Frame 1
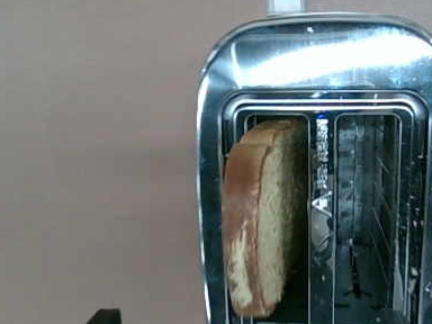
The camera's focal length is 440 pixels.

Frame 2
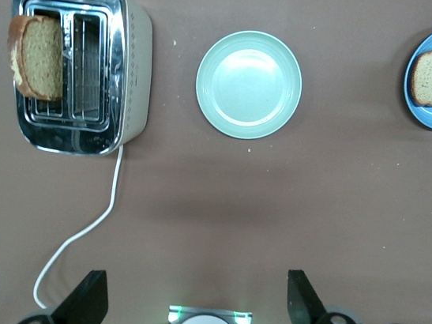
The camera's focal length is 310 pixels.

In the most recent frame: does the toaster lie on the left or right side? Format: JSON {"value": "left"}
